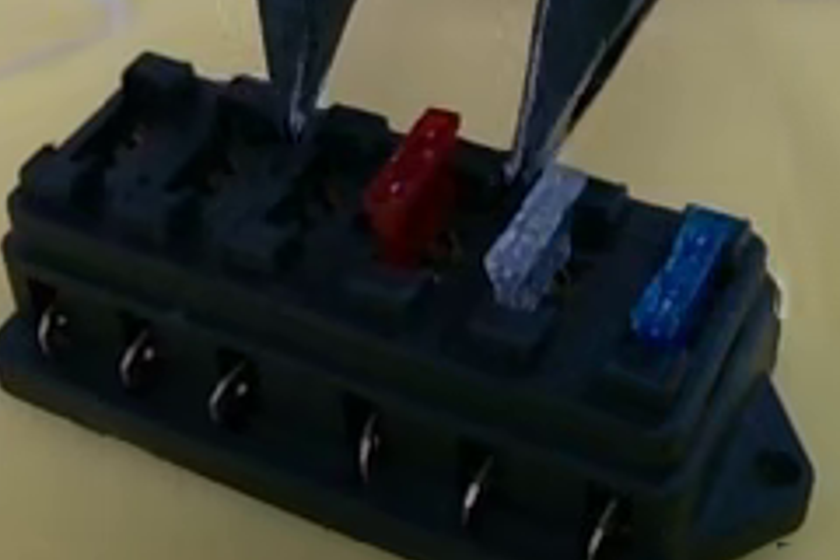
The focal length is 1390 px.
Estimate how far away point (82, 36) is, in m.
0.24
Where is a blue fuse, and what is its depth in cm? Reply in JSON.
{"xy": [666, 313], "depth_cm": 14.2}
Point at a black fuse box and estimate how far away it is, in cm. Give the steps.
Location: (215, 313)
Edge pixels: (12, 207), (810, 480)
Size in pixels = √((810 - 12)² + (480 - 207)²) = 843 px
Actual size ≈ 9.9 cm
Depth = focal length × actual size / size in pixels = 1390 × 9.9 / 843 = 16.3 cm
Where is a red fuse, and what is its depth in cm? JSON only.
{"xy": [411, 194], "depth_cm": 15.6}
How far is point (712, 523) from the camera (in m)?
0.15
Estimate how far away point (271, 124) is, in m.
0.17
